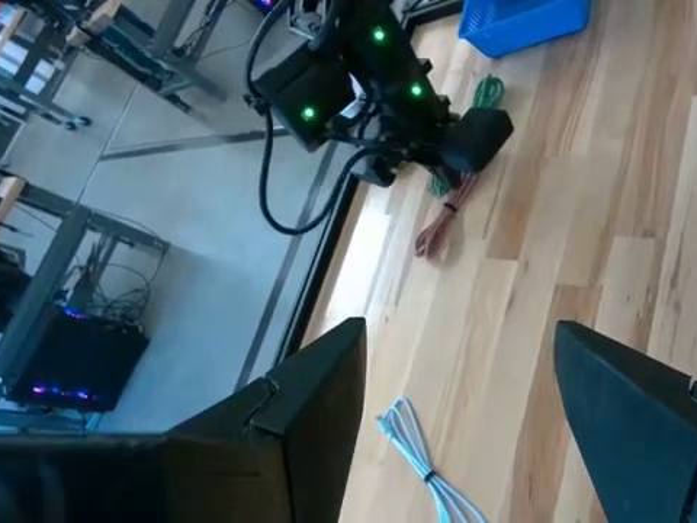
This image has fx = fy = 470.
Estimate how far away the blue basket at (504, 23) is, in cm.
56.2
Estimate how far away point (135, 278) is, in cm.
317.6
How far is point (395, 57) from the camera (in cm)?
39.3
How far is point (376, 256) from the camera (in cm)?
59.8
